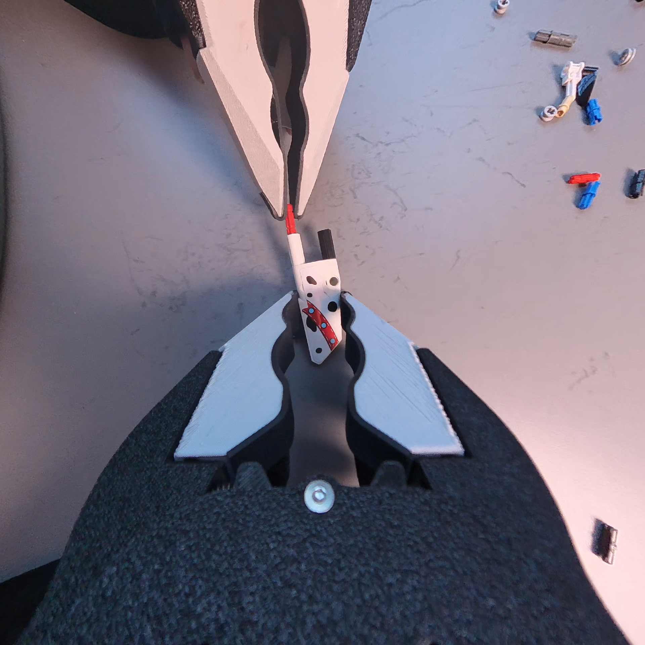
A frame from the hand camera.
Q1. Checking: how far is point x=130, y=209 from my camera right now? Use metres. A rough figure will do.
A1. 0.17m

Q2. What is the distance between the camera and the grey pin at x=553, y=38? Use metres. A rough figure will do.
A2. 0.17m

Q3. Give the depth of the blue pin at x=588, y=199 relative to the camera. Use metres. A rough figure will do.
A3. 0.16m

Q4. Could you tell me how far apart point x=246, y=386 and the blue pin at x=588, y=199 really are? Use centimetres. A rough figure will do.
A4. 21cm

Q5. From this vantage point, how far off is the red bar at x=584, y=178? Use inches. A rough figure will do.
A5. 6in

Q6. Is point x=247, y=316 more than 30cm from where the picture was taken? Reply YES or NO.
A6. NO

